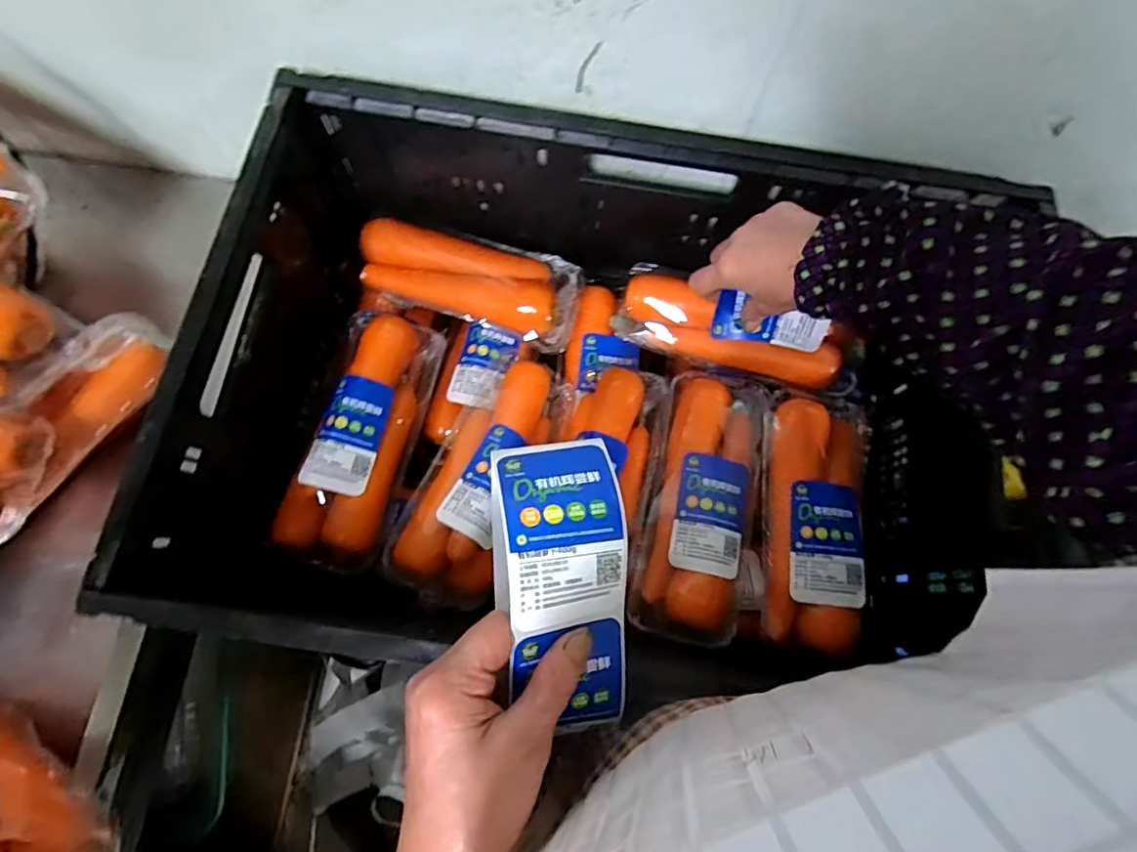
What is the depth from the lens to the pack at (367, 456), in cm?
50.2
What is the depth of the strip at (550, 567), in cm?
29.2
